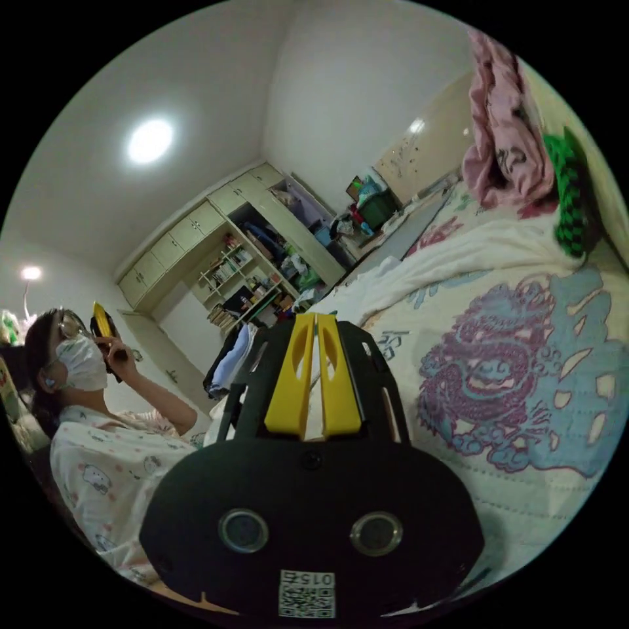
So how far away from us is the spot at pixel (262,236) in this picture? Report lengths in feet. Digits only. 14.1
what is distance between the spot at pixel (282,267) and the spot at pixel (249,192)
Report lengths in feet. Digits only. 7.3
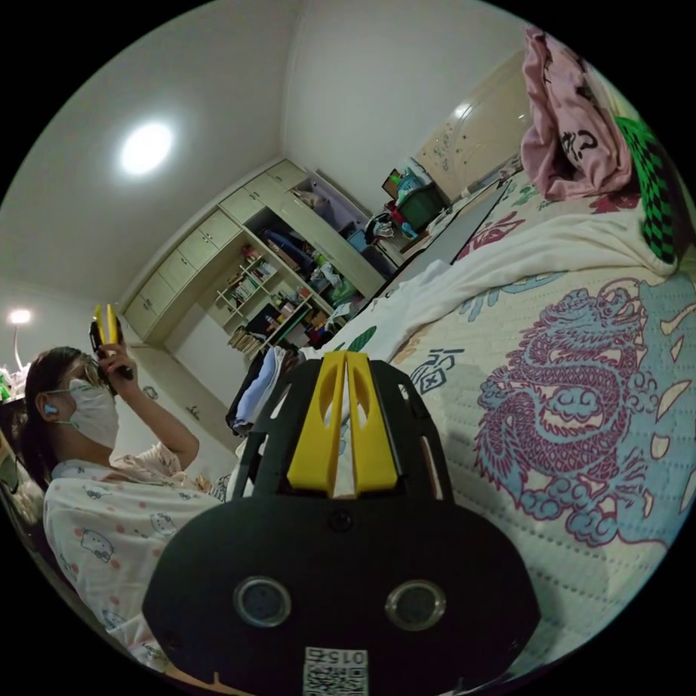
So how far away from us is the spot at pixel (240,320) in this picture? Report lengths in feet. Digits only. 15.1
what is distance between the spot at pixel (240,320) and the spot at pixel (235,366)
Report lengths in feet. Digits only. 3.5
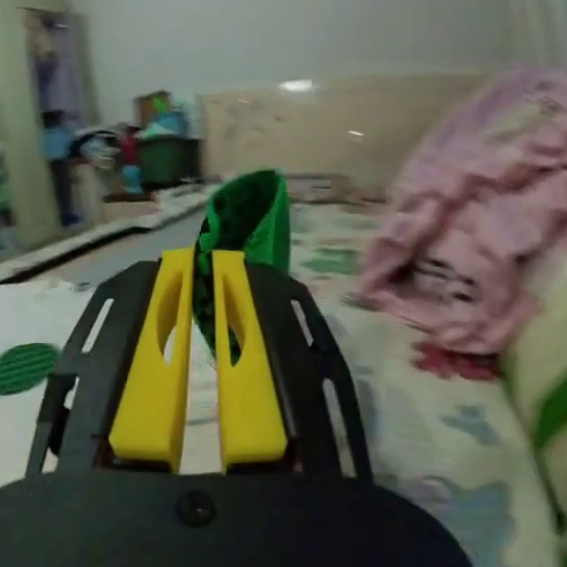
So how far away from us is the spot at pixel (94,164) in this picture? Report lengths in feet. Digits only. 9.9
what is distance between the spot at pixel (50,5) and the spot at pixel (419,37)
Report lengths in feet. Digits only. 15.4
